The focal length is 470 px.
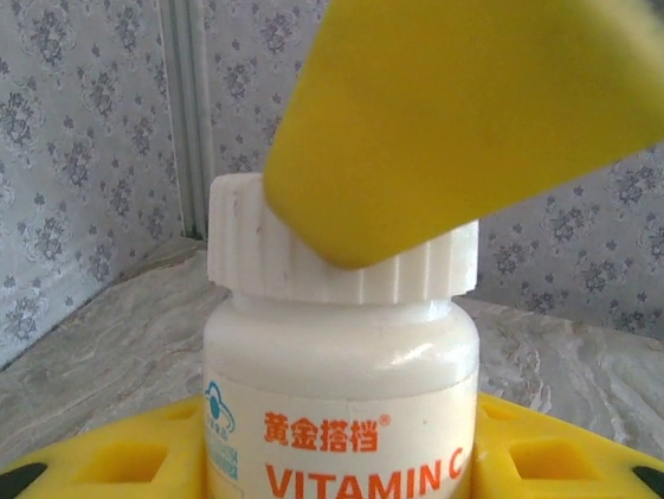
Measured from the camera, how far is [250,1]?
583 mm

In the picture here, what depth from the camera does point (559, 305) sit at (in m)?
0.66

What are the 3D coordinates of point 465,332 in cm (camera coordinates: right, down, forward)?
(2.0, 1.2, 6.9)

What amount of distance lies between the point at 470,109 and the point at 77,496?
65 millimetres

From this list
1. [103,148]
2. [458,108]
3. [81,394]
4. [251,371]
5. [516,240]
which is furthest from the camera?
[516,240]

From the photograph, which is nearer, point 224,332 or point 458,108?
point 458,108

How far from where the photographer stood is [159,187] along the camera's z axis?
0.66 metres

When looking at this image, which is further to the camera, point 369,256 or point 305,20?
point 305,20

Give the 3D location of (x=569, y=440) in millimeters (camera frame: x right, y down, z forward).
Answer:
(38, 31, 75)

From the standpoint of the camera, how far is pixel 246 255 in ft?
0.20

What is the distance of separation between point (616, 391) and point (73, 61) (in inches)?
26.21

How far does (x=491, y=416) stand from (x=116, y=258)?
0.61m

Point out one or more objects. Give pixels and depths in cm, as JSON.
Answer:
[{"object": "white bottle", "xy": [340, 373], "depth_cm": 6.0}]

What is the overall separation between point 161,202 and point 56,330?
0.768 ft

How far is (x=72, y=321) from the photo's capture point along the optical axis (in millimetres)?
529

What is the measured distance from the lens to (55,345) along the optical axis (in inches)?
19.51

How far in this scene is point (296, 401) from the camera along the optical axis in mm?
60

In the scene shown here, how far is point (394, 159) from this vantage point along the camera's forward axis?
0.04 meters
